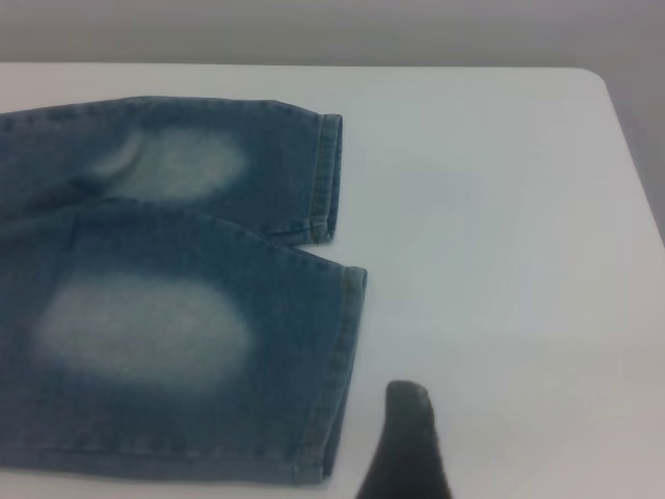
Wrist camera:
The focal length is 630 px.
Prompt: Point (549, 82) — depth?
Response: 72.9 centimeters or so.

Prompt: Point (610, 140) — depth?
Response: 66.6 centimeters or so.

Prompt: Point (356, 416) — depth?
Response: 47.8 centimeters or so.

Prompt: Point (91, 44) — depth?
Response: 82.1 centimeters or so.

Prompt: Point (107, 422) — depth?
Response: 44.9 centimeters or so.

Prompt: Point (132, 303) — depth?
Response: 51.9 centimeters or so.

